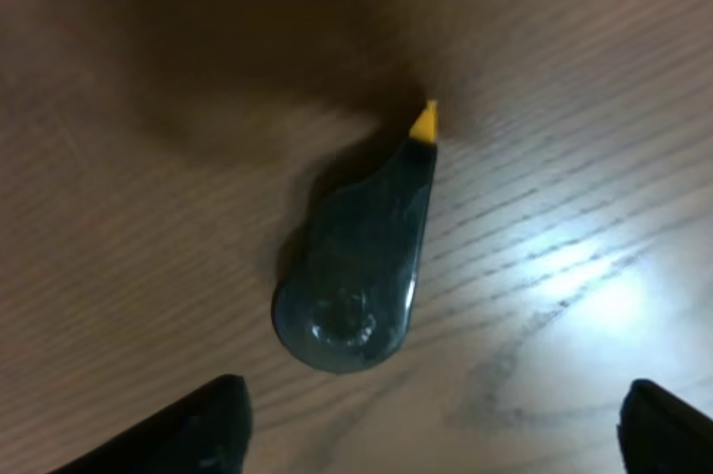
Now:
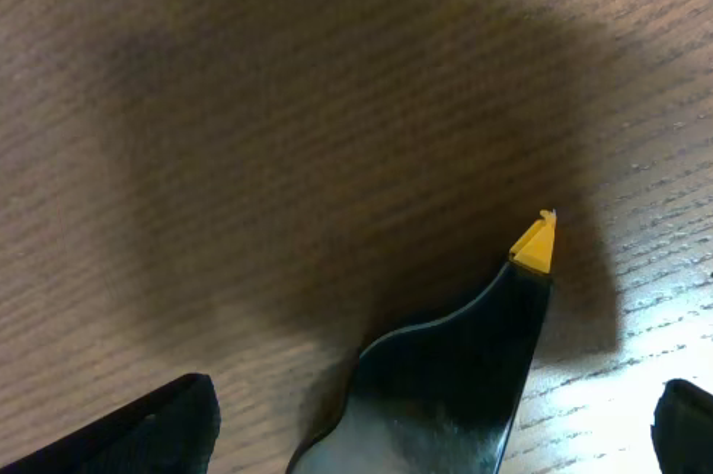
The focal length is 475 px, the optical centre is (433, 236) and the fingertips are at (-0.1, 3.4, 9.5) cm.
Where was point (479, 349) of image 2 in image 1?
[392, 198]
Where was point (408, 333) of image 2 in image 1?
[344, 193]
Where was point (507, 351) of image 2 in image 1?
[411, 195]
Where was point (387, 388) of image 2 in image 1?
[334, 229]
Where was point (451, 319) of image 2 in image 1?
[372, 179]
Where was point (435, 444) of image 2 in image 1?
[371, 267]
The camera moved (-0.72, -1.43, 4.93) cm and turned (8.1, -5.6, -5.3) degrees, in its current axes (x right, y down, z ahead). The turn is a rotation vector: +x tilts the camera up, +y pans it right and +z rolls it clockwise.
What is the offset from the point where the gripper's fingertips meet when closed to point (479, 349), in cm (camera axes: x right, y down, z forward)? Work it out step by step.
Match in image 1: (392, 198)
Lens distortion: small
With the camera's turn undone = (392, 198) rotated by (-8.1, 5.6, 5.3) degrees = (439, 264)
Shift in y = 264 - 349 = -85 px
Pixels from centre = 264 - 236 = 28 px
Depth = (focal length * move down - pixels from centre * move ahead) / shift = (475 * (-1.43) - 28 * 4.93) / (-85) = (-679.25 - 138.04) / (-85) = -817.29 / (-85) = 9.6 cm
Right of the camera = (x - centre x) * depth / focal length = (479 - 433) * 9.6 / 475 = 0.9 cm
Down from the camera = (y - centre y) * depth / focal length = (349 - 236) * 9.6 / 475 = 2.3 cm
From the fingertips = (right, down, depth) - fingertips = (0.9, 2.3, 9.6) - (-0.1, 3.4, 9.5) = (1.0, -1.1, 0.1) cm
Between the fingers? maybe
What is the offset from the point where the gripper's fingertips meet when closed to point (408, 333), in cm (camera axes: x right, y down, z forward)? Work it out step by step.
Match in image 1: (344, 193)
Lens distortion: small
With the camera's turn undone = (344, 193) rotated by (-8.1, 5.6, 5.3) degrees = (393, 255)
Shift in y = 255 - 333 = -78 px
Pixels from centre = 255 - 236 = 19 px
Depth = (focal length * move down - pixels from centre * move ahead) / shift = (475 * (-1.43) - 19 * 4.93) / (-78) = (-679.25 - 93.67) / (-78) = -772.92 / (-78) = 9.9 cm
Right of the camera = (x - centre x) * depth / focal length = (408 - 433) * 9.9 / 475 = -0.5 cm
Down from the camera = (y - centre y) * depth / focal length = (333 - 236) * 9.9 / 475 = 2.0 cm
From the fingertips = (right, down, depth) - fingertips = (-0.5, 2.0, 9.9) - (-0.1, 3.4, 9.5) = (-0.4, -1.4, 0.4) cm
Between the fingers? maybe
